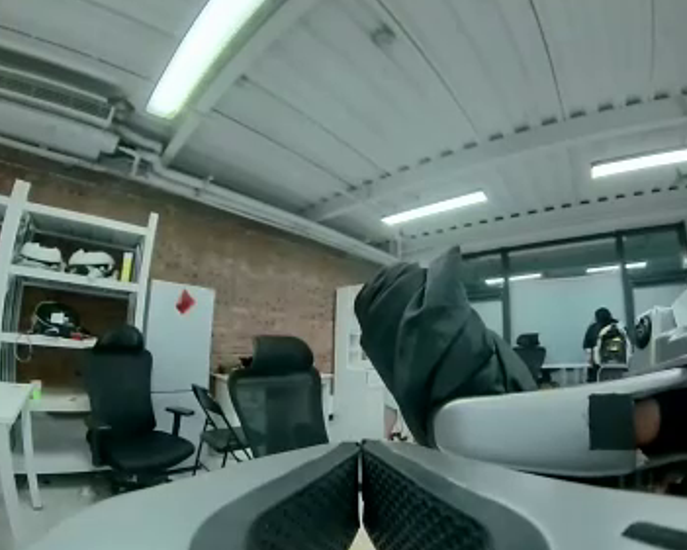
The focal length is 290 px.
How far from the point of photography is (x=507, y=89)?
1.853 meters

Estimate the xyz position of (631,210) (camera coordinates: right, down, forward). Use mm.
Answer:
(3753, -918, 2875)

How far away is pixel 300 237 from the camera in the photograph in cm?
405.3

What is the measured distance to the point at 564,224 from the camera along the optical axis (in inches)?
136.43

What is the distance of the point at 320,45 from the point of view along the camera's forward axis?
1.686 meters

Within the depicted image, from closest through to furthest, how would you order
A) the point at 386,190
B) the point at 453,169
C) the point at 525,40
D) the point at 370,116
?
the point at 525,40 < the point at 370,116 < the point at 453,169 < the point at 386,190

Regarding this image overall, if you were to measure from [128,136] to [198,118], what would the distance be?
75.2 cm

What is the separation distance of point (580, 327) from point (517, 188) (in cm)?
213.6

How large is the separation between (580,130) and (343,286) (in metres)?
3.559

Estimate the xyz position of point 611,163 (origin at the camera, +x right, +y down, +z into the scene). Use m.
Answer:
(2.248, -0.991, 1.885)

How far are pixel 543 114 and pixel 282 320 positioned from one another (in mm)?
3503

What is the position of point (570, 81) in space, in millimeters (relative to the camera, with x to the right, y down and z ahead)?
(1640, -1468, 1626)

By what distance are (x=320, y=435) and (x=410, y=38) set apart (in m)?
2.363

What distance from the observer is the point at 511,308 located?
4095mm

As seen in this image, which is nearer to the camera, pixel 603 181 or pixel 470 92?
pixel 470 92

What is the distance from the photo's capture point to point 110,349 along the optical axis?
1673 millimetres

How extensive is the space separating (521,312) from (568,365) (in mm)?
1037

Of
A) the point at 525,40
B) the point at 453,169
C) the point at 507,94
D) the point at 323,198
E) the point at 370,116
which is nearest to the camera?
the point at 525,40

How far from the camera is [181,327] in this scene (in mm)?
2186

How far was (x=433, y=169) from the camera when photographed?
9.236ft

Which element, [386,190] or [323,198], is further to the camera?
[323,198]

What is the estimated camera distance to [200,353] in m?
2.271

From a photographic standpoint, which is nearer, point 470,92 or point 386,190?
point 470,92
